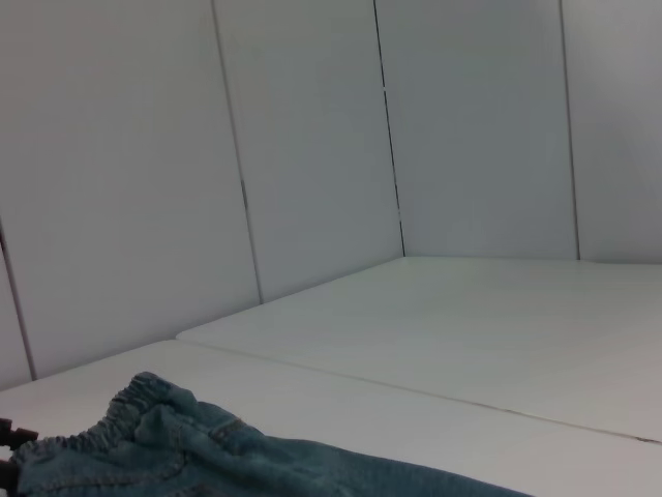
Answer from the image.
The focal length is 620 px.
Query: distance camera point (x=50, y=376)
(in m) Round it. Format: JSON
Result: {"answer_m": 0.87}
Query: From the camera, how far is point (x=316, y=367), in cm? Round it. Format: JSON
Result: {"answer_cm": 73}
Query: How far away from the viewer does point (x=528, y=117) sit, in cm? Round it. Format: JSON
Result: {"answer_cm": 108}
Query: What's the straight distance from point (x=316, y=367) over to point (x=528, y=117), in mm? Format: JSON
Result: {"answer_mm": 613}
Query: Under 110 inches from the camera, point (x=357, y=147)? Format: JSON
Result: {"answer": true}
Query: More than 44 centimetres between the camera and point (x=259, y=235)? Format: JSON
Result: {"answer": true}
